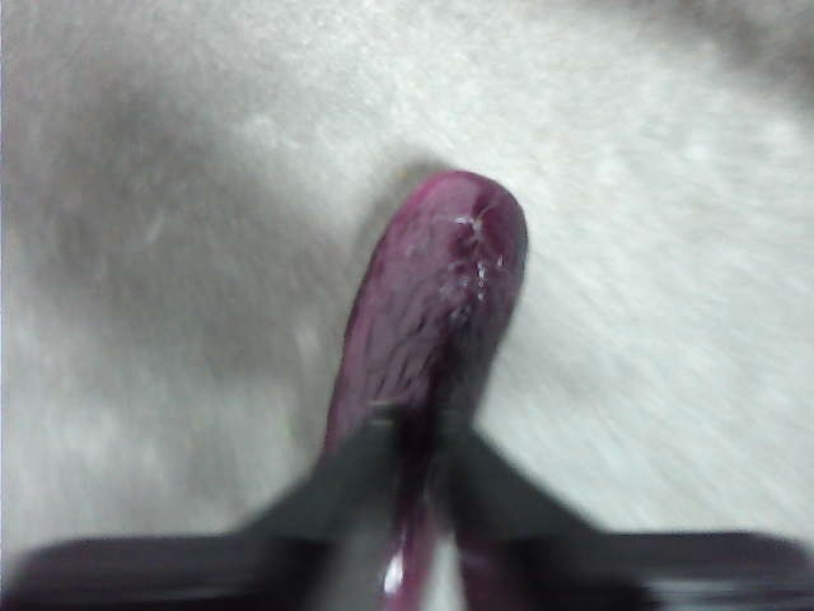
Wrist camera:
left/right + up/down from the gripper axis to the eggplant @ (433, 318)
1) right 0.004 m, up 0.020 m 2) right 0.004 m, down 0.020 m
=> 1) right 0.004 m, up 0.020 m
Please estimate how far the eggplant @ (433, 318) lies ahead of the gripper tips along its pointing axis.
=> 0.013 m
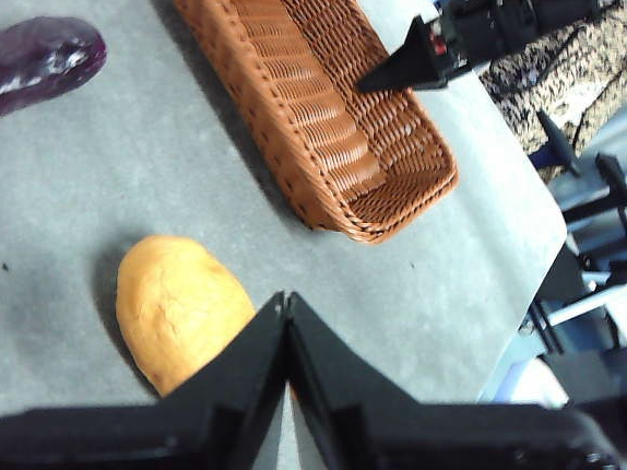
left/right + up/down from the gripper axis to the eggplant @ (10, 77)
1) left 0.137 m, up 0.046 m 2) right 0.137 m, down 0.046 m 3) right 0.137 m, up 0.046 m 4) left 0.137 m, down 0.046 m
=> 1) left 0.137 m, up 0.046 m
Please estimate how far the basket @ (310, 89) lies ahead of the gripper tips along its pointing axis.
1) 0.361 m 2) 0.560 m
=> 1) 0.361 m
